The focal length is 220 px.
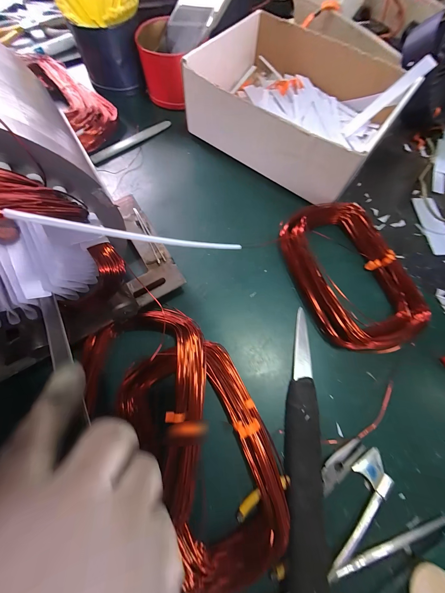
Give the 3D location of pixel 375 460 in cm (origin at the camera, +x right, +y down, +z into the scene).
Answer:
(13.7, 14.7, 20.1)

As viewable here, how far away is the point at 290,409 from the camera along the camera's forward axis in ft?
0.687

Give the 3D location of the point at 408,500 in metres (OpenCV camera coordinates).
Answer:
(0.161, 0.176, 0.193)

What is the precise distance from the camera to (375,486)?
0.192m

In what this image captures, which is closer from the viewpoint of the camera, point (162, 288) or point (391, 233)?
point (162, 288)

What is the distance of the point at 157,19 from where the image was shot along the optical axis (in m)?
0.337

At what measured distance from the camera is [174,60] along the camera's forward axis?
0.305m

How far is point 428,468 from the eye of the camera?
20.1cm

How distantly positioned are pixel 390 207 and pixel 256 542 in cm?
39.2

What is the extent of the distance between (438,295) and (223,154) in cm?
33.5

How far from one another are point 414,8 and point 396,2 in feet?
0.116

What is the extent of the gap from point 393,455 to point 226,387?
164 mm

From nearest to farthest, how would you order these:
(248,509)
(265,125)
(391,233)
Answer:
(248,509)
(265,125)
(391,233)

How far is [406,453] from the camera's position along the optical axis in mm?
205

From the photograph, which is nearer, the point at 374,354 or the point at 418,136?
the point at 374,354

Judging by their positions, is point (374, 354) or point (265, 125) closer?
point (374, 354)

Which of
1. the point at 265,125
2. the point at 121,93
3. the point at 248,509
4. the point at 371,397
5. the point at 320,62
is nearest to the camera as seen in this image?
the point at 248,509

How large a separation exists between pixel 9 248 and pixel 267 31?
0.444 meters

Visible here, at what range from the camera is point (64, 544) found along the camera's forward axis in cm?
8.2

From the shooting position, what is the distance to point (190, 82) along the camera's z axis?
0.275 meters

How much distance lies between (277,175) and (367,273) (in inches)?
6.64

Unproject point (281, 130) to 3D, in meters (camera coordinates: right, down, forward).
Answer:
(0.064, -0.182, 0.245)

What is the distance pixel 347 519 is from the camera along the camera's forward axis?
0.188 m
